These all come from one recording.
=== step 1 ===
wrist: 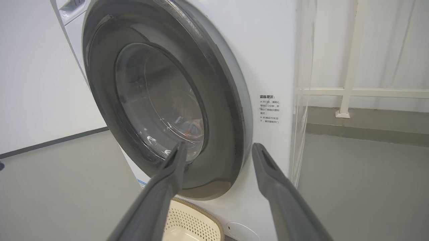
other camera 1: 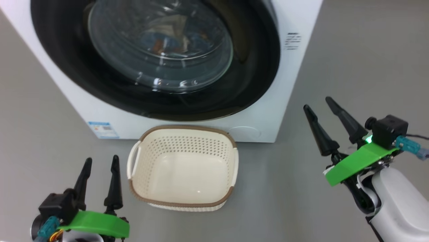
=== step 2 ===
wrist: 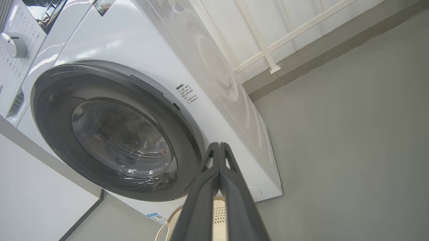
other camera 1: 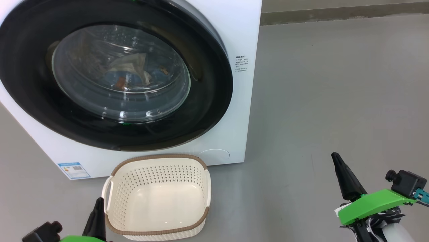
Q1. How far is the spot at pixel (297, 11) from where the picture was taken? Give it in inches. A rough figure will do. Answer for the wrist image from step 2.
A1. The depth is 37 inches.

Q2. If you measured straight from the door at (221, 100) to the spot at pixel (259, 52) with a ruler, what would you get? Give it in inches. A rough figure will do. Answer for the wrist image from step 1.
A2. It comes to 3 inches.

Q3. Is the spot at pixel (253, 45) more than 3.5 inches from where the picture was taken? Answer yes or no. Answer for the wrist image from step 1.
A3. yes

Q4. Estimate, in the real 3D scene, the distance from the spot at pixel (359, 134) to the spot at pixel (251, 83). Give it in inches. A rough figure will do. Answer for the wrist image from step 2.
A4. 29 inches

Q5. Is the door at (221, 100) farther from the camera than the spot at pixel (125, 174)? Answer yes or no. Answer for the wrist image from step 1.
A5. no

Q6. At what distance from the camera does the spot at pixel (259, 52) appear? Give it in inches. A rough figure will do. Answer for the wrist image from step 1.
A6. 9 inches.

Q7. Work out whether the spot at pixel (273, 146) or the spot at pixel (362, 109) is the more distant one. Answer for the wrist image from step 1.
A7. Farther: the spot at pixel (362, 109)

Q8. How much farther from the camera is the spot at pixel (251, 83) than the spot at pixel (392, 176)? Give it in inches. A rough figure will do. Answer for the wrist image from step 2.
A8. 30 inches behind.

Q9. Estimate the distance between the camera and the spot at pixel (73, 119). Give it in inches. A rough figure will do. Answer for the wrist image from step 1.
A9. The camera is 54 inches from the spot at pixel (73, 119).

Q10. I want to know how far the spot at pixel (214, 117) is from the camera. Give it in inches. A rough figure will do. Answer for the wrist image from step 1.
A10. Maybe 10 inches.

